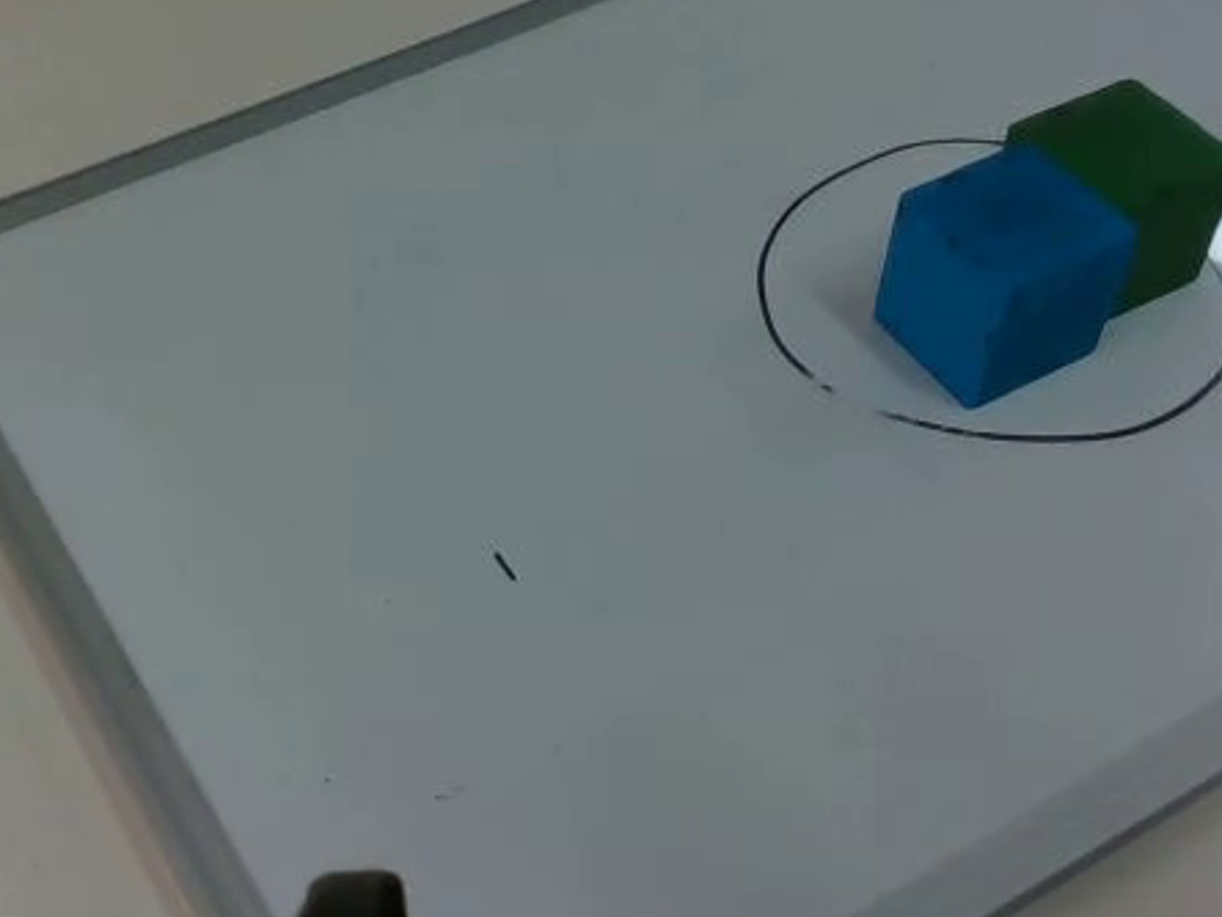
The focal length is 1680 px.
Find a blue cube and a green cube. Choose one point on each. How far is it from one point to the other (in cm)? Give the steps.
Blue cube: pixel (1005, 268), depth ≈ 48.3 cm
Green cube: pixel (1124, 139), depth ≈ 51.4 cm
Gap in the image plane ≈ 6.3 cm
Depth gap = 51.4 - 48.3 = 3.1 cm
Straight-line distance = √(gap in the image plane² + depth gap²) = √(6.3² + 3.1²) = 7.0 cm
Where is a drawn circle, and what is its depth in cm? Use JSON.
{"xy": [1154, 378], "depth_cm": 52.0}
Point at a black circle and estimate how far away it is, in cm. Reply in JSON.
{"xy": [909, 419], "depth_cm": 51.5}
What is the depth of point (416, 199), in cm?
59.8
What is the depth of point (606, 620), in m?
0.472
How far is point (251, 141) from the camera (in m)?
0.626
